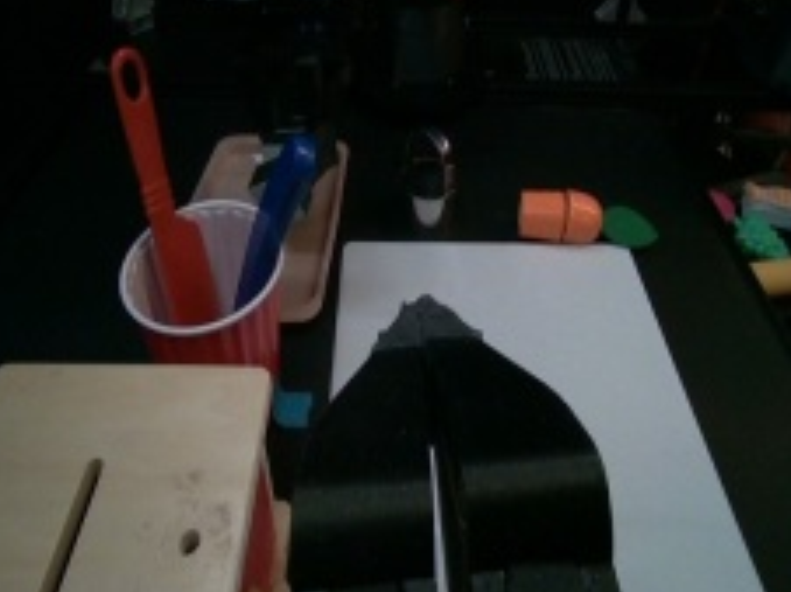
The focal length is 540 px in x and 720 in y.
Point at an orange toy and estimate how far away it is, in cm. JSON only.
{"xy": [561, 215], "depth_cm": 41.7}
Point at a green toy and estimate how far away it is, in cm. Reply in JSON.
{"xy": [624, 229], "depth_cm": 44.0}
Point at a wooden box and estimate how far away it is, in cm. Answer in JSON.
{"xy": [103, 509], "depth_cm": 20.1}
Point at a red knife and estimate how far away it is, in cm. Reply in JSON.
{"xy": [134, 124], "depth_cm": 28.4}
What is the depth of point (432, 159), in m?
0.416
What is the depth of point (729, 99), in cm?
56.2
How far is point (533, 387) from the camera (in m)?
0.094
